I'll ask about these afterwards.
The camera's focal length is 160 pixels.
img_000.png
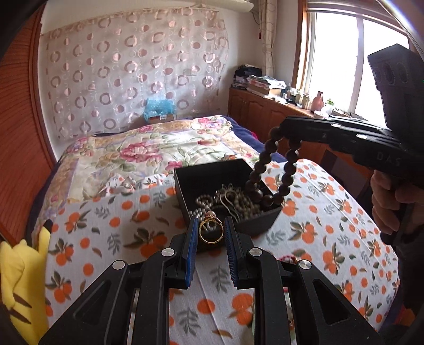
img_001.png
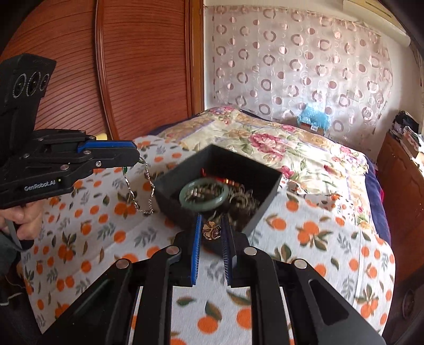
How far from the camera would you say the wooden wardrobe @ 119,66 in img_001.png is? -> The image puts the wooden wardrobe @ 119,66 in img_001.png at a depth of 0.635 m.
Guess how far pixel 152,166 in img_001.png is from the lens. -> The estimated depth of pixel 152,166 in img_001.png from the camera is 0.320 m.
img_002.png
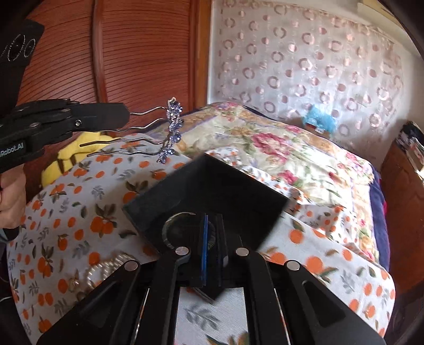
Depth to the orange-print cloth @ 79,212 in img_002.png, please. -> The orange-print cloth @ 79,212 in img_002.png appears at a camera distance of 0.200 m.
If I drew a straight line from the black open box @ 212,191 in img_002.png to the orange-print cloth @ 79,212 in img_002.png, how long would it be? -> The real-world distance between the black open box @ 212,191 in img_002.png and the orange-print cloth @ 79,212 in img_002.png is approximately 0.222 m.
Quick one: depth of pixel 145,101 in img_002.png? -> Pixel 145,101 in img_002.png appears at a camera distance of 0.872 m.
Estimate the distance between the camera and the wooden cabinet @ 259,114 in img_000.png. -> Looking through the camera, the wooden cabinet @ 259,114 in img_000.png is about 1.684 m away.
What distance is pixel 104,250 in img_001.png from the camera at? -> Pixel 104,250 in img_001.png is at a depth of 0.179 m.
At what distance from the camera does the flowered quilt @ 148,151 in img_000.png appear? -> Seen from the camera, the flowered quilt @ 148,151 in img_000.png lies at a depth of 0.958 m.
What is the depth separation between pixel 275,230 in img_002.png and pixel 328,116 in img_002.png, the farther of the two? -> The extra depth of pixel 328,116 in img_002.png over pixel 275,230 in img_002.png is 1.156 m.
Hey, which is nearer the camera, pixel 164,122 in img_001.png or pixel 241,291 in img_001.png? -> Of pixel 164,122 in img_001.png and pixel 241,291 in img_001.png, nearest the camera position is pixel 241,291 in img_001.png.
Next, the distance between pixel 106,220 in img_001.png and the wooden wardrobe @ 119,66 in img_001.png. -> A string stretched from pixel 106,220 in img_001.png to the wooden wardrobe @ 119,66 in img_001.png would measure 0.868 m.
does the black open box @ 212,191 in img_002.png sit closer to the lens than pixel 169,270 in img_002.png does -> No
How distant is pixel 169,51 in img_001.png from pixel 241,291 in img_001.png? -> distance from pixel 241,291 in img_001.png to pixel 169,51 in img_001.png is roughly 1.270 m
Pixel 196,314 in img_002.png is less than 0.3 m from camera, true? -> Yes
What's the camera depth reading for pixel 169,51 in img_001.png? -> The z-distance from the camera to pixel 169,51 in img_001.png is 0.853 m.
